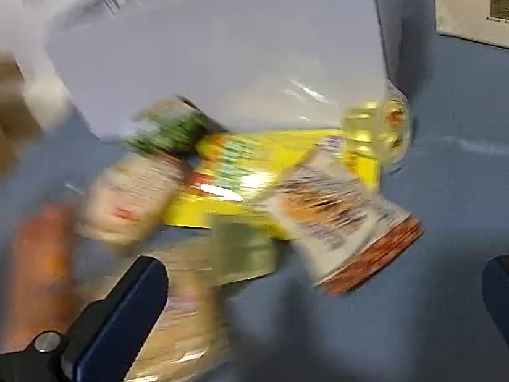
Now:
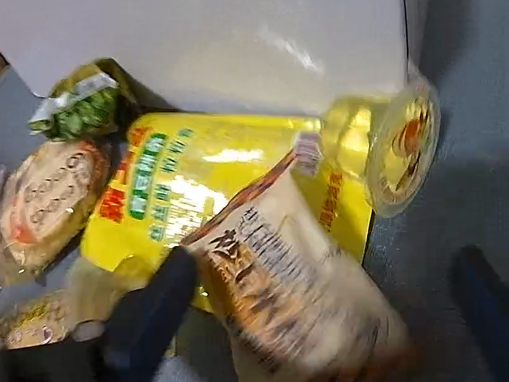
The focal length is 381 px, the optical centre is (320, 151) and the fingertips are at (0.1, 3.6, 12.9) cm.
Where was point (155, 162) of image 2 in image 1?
[237, 155]
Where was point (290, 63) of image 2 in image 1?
[309, 98]
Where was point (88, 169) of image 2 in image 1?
[175, 170]
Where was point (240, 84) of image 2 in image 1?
[277, 112]
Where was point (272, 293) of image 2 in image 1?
[330, 200]
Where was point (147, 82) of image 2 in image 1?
[213, 112]
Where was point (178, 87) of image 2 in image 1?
[236, 115]
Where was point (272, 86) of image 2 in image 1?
[299, 112]
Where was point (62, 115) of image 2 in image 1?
[150, 134]
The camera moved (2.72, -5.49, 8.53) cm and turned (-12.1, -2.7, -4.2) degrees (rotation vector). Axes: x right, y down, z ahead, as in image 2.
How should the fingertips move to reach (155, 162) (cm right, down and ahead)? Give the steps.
In image 1: (237, 155)
Lens distortion: too large to triangulate
Depth by eye ≈ 14.4 cm
Right of the camera ≈ -6.6 cm
Down from the camera ≈ 0.5 cm
Offset = (right, down, depth) − fingertips = (-6.6, 0.5, 14.4) − (0.1, 3.6, 12.9) = (-6.7, -3.1, 1.5) cm
Is that point where the fingertips would close? no
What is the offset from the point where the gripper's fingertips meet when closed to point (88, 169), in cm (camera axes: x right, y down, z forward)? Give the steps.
In image 1: (175, 170)
Lens distortion: too large to triangulate
Depth by eye ≈ 16.0 cm
Right of the camera ≈ -11.3 cm
Down from the camera ≈ 0.9 cm
Offset = (right, down, depth) − fingertips = (-11.3, 0.9, 16.0) − (0.1, 3.6, 12.9) = (-11.4, -2.7, 3.1) cm
Is that point where the fingertips would close? no
